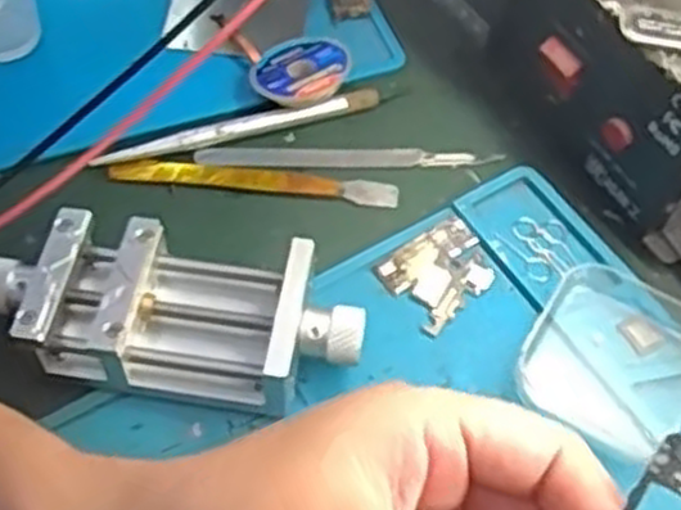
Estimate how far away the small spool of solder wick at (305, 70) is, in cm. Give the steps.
Edge pixels: (251, 87), (349, 60)
Real size ~ 4.6 cm
Size in pixels = sqrt((349 - 251)**2 + (87 - 60)**2) = 102 px
Focal length ~ 950 px
Depth = focal length * real size / size in pixels = 950 * 4.6 / 102 = 42.8 cm
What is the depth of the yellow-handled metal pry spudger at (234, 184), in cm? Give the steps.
Edge pixels: (107, 166), (397, 197)
Real size ~ 12.4 cm
Size in pixels = sqrt((397 - 107)**2 + (197 - 166)**2) = 292 px
Depth = focal length * real size / size in pixels = 950 * 12.4 / 292 = 40.3 cm
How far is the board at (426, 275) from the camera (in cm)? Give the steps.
Edge pixels: (389, 294), (466, 225)
Real size ~ 4.1 cm
Size in pixels = sqrt((466 - 389)**2 + (294 - 225)**2) = 103 px
Depth = focal length * real size / size in pixels = 950 * 4.1 / 103 = 37.8 cm
